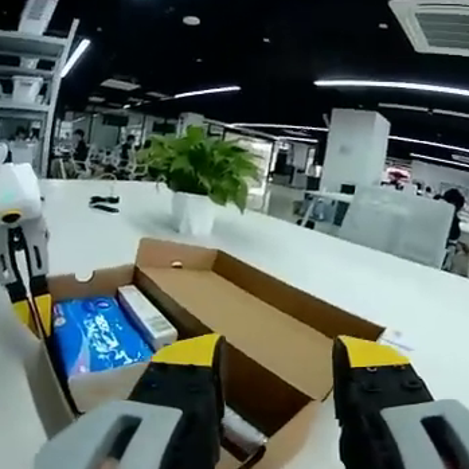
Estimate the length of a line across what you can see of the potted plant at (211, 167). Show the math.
Real size ≈ 25.2 cm
Endpoints: (172, 190), (245, 149)
Apparent size = √((245 − 172)² + (190 − 149)²) = 84 px
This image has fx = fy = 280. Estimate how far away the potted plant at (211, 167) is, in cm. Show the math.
Depth = focal length × real size ÷ apparent size = 280 × 25.2 ÷ 84 = 84.0 cm
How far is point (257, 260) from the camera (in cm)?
73.7
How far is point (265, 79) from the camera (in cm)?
454.1
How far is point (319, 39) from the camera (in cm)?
290.5
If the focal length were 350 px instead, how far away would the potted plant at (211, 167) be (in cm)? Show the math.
Depth = focal length × real size ÷ apparent size = 350 × 25.2 ÷ 84 = 105.0 cm
